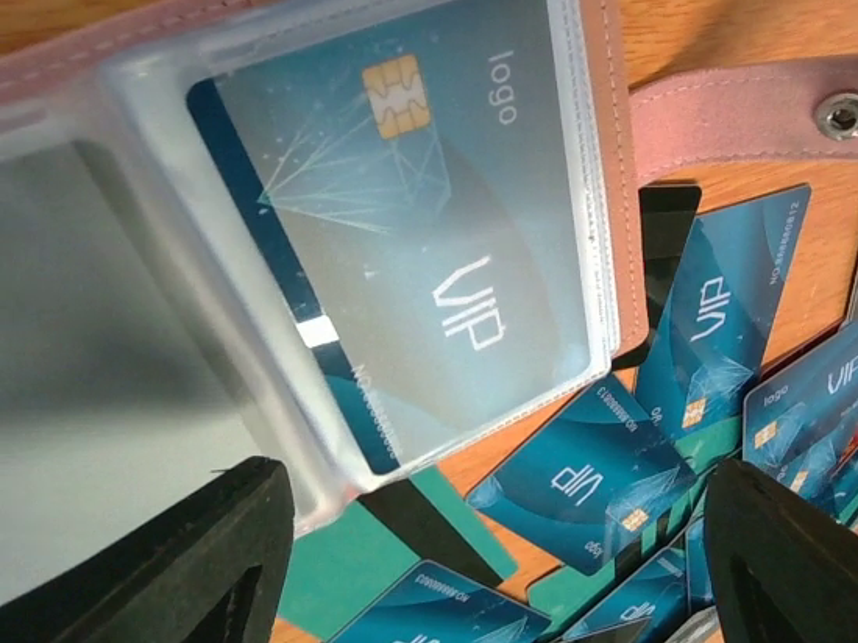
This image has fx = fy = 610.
Of the gold chip @ (393, 85) and the rectangular credit card @ (595, 479), is the rectangular credit card @ (595, 479) the one that isn't nearer the camera?
yes
An arrow drawn on the photo from the rectangular credit card @ (595, 479) to the gold chip @ (393, 85) points which way horizontally, left or right?
left
Would a rightward swipe starting at the gold chip @ (393, 85), as seen by the camera, head toward the rectangular credit card @ (595, 479)?
yes
If the rectangular credit card @ (595, 479) and the gold chip @ (393, 85) swapped places, would the rectangular credit card @ (595, 479) end up farther from the camera than it is now?
no
